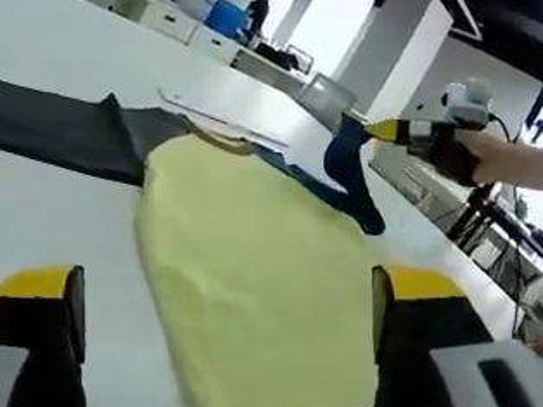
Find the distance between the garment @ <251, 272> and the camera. Close to 12.0 in.
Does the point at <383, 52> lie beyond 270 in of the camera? No
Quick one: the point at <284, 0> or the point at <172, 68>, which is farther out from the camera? Farther: the point at <284, 0>
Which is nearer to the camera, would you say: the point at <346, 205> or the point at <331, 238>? Looks like the point at <331, 238>.
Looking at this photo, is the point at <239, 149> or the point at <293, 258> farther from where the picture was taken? That's the point at <239, 149>.
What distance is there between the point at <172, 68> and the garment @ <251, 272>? Approximately 23.1 in.
